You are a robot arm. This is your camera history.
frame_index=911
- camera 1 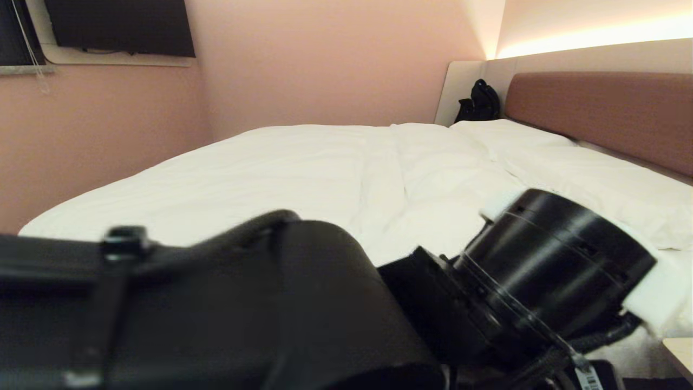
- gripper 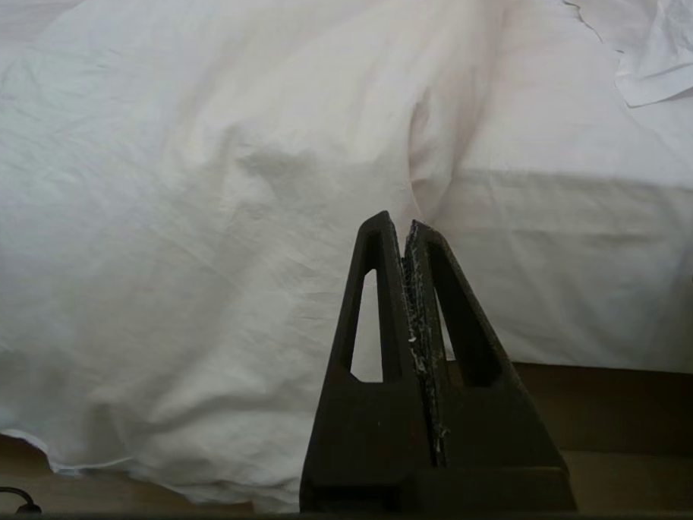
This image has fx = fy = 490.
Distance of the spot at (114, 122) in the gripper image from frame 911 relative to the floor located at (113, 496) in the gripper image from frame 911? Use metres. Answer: Roughly 0.624 m.
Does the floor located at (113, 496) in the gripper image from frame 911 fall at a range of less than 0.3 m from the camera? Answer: Nope.
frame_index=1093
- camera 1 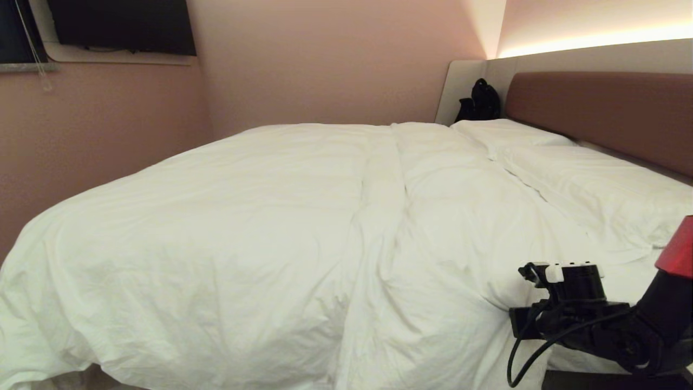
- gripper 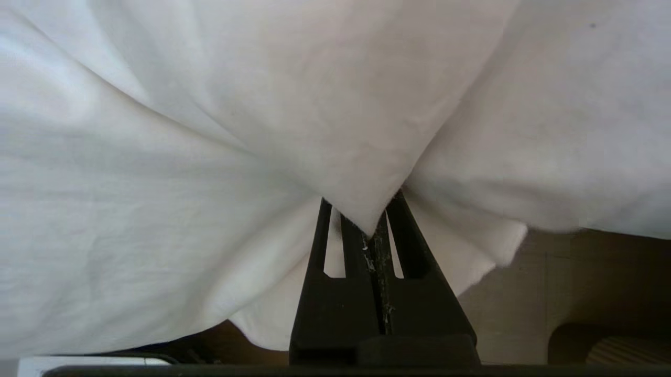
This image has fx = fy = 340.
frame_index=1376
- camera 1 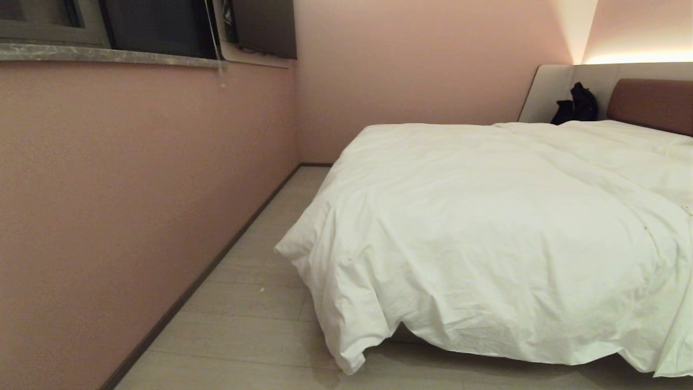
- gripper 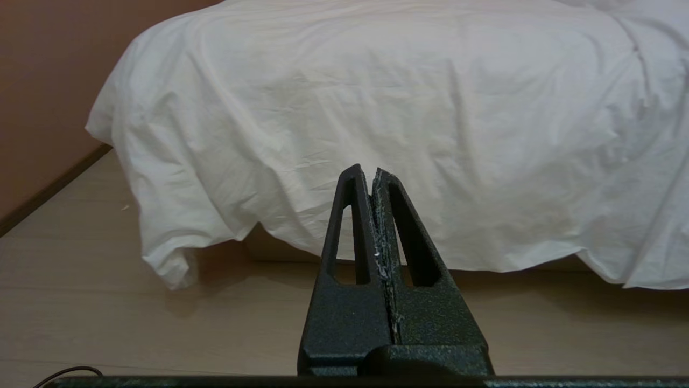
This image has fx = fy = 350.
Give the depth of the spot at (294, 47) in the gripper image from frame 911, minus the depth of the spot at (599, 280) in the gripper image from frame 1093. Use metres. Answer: -0.213 m.
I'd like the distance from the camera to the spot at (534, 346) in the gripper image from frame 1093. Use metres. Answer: Roughly 0.648 m.
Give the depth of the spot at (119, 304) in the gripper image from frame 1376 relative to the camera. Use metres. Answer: Roughly 0.902 m.
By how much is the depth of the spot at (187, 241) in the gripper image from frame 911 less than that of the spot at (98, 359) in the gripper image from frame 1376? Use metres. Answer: 0.393 m.
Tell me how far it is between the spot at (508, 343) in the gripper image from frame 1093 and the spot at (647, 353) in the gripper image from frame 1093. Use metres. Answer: Roughly 0.207 m.
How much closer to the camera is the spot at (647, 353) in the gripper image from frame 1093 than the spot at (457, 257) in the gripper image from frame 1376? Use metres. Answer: 0.208 m.
